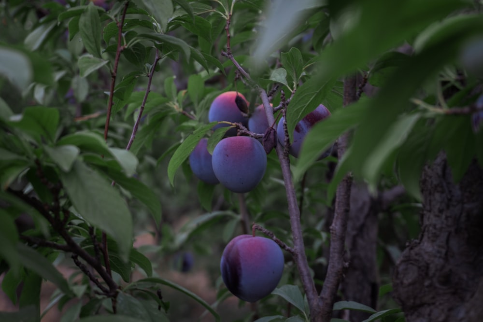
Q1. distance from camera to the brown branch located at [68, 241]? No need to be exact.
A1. 0.50 m

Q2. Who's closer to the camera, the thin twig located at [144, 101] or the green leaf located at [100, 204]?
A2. the green leaf

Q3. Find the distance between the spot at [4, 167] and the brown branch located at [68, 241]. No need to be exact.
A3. 0.08 m

